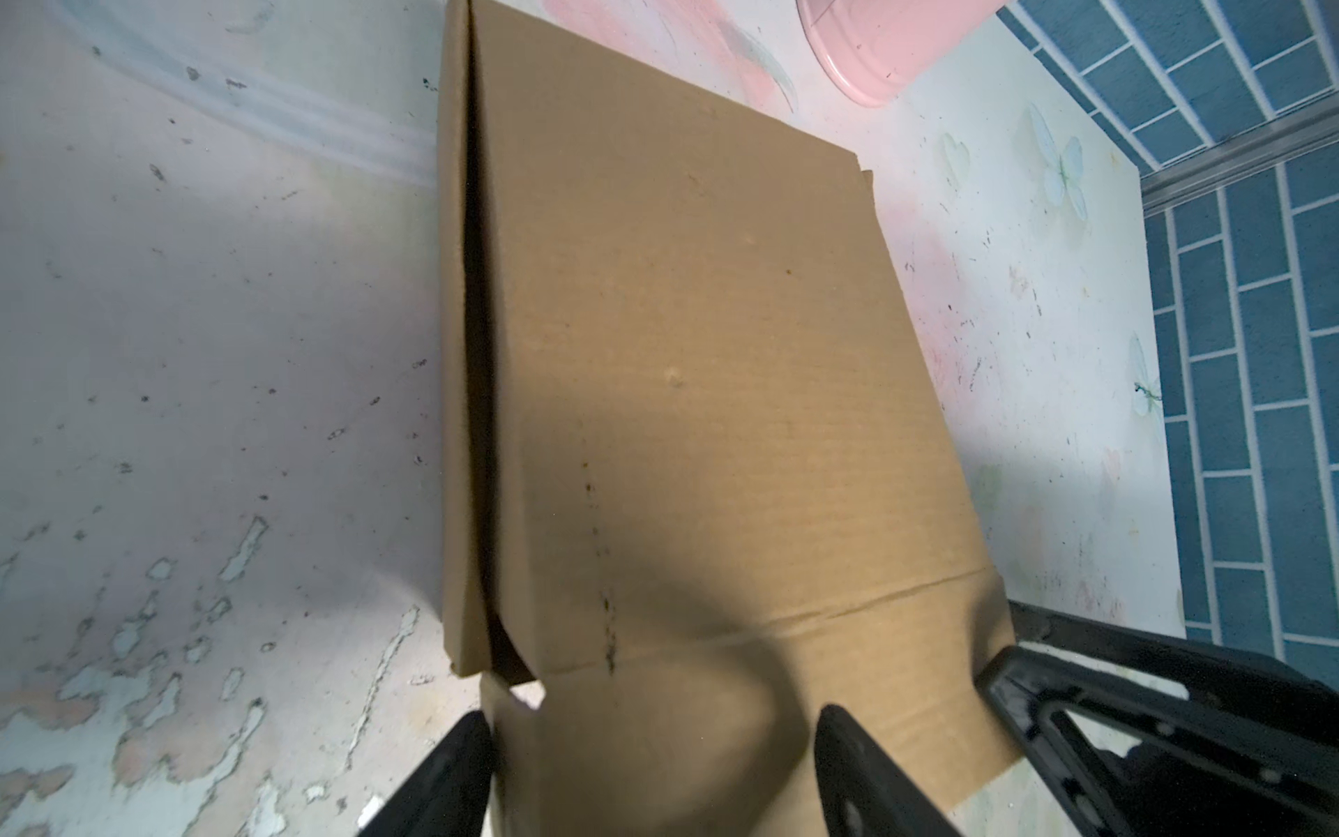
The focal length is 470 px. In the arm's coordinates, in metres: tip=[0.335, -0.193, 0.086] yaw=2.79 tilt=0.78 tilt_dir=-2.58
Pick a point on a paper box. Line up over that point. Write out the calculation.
Paper box: pixel (718, 550)
Going straight down, the gripper lands at: (647, 730)
Offset right in the picture ≈ 0.016 m
Offset up in the picture ≈ 0.032 m
Picture right, in the arm's axes = (cos(yaw), sin(yaw)) = (cos(2.79), sin(2.79)) = (-0.939, 0.344)
Picture up, in the arm's axes = (-sin(yaw), cos(yaw)) = (-0.344, -0.939)
Move = offset right · picture right + offset up · picture up = 0.016 · (-0.939, 0.344) + 0.032 · (-0.344, -0.939) = (-0.026, -0.025) m
Target = tip + move = (0.335, -0.193) + (-0.026, -0.025) = (0.309, -0.218) m
Length of the move = √((-0.026)² + (-0.025)²) = 0.036 m
Lined up before the move (within 0.02 m)? 0.036 ≥ 0.02, so no
